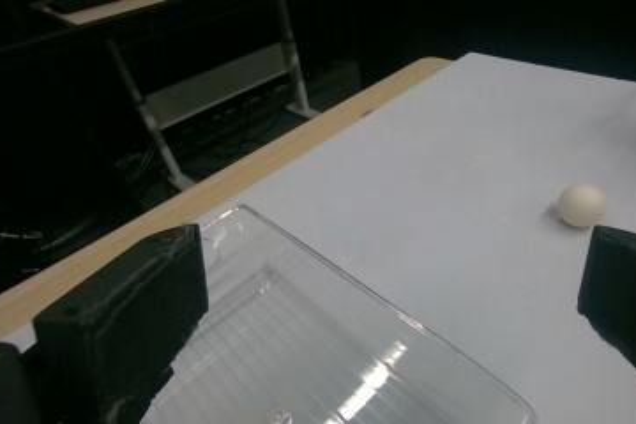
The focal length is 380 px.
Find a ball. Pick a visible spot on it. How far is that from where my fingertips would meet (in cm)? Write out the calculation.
Where the fingertips would meet: pixel (391, 237), depth ≈ 11.4 cm
Ball: pixel (583, 205), depth ≈ 33.8 cm
Forward = object depth - fingertip depth = 33.8 - 11.4 = 22.4 cm
Right of the fingertips ≈ 19.0 cm
Down from the fingertips ≈ -1.3 cm
Distance = sqrt(forward^2 + right^2 + down^2) = sqrt(22.4^2 + 19.0^2 + (-1.3)^2) = 29.4 cm
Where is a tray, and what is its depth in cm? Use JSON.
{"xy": [355, 287], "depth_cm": 24.8}
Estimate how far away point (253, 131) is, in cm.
210.2
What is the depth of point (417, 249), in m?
0.370
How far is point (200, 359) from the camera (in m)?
0.306
